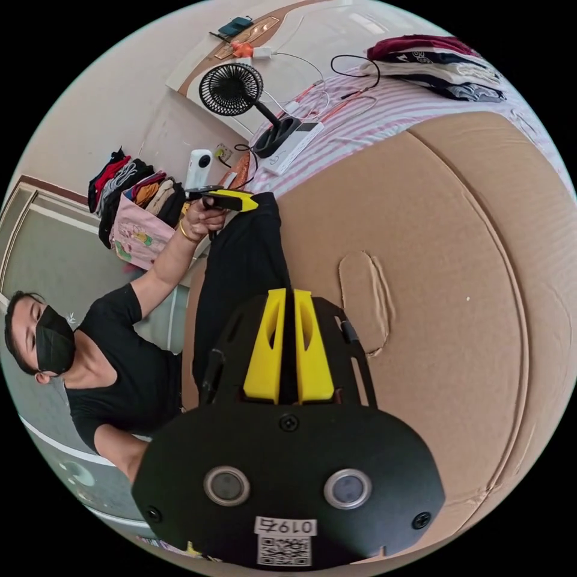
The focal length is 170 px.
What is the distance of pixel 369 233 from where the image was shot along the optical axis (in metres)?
0.210

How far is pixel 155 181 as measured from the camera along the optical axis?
0.857 metres

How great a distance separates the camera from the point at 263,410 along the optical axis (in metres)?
0.047

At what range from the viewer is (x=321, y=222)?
27.2cm

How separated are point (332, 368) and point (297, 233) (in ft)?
0.898

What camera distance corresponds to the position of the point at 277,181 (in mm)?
419

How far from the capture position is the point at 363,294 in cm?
19.7

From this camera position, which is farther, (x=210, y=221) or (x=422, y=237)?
(x=210, y=221)

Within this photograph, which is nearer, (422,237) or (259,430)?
(259,430)

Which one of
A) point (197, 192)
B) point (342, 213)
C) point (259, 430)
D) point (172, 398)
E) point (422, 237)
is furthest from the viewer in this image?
point (172, 398)

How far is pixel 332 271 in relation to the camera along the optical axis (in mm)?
235

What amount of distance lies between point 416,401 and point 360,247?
19.9 centimetres

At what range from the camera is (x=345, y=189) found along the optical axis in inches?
10.07

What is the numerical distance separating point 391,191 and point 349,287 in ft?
0.526

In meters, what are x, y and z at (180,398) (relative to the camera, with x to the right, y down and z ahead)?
(-0.461, 0.450, 0.522)

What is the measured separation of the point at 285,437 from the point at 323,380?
29 millimetres

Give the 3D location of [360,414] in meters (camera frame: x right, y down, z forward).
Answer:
(0.024, 0.042, 0.045)

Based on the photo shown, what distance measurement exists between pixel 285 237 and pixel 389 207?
197 mm

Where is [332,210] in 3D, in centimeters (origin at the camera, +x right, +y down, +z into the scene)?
(7.2, -13.5, 26.3)

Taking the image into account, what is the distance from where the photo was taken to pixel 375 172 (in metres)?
0.221

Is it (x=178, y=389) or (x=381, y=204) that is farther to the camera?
(x=178, y=389)

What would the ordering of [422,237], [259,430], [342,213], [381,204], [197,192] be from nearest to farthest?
1. [259,430]
2. [422,237]
3. [381,204]
4. [342,213]
5. [197,192]
